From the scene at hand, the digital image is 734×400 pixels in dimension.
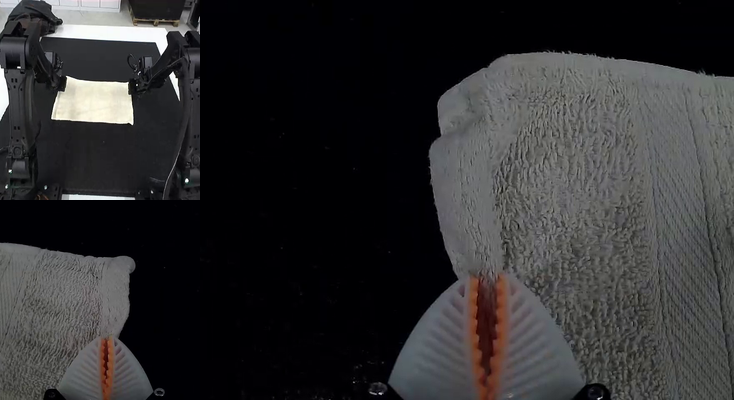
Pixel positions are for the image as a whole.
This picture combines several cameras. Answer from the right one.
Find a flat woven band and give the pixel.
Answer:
(678,208)

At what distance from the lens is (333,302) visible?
116 mm

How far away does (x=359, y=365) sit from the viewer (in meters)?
0.11
